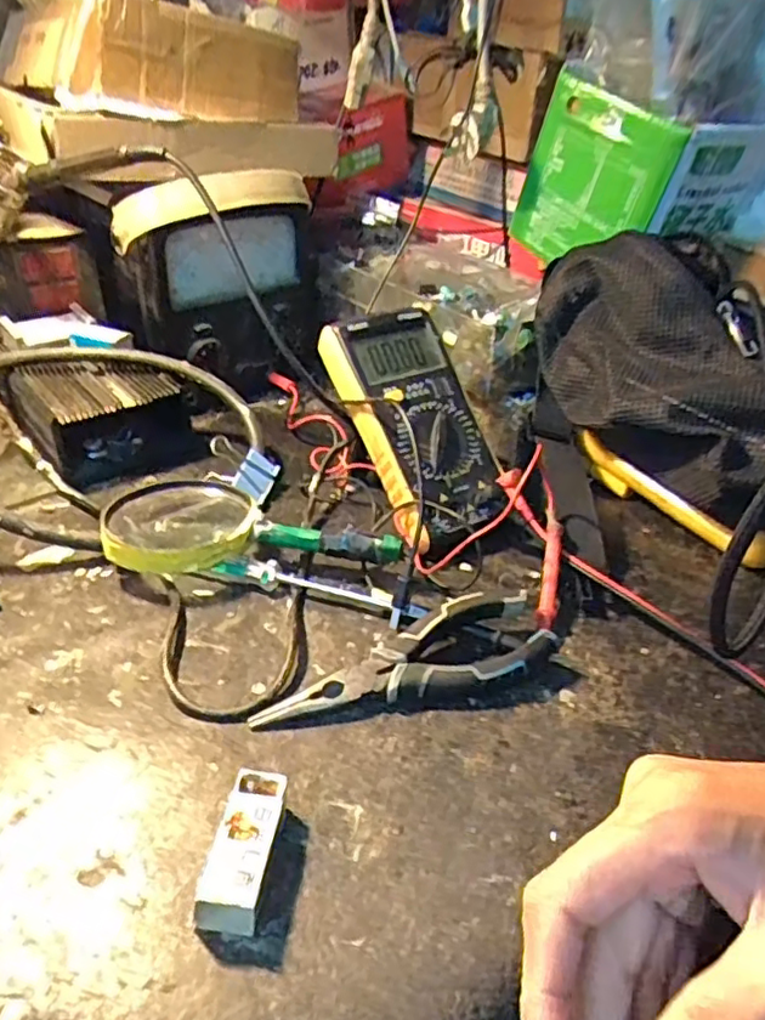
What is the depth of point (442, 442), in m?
0.47
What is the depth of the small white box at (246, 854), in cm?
28.6
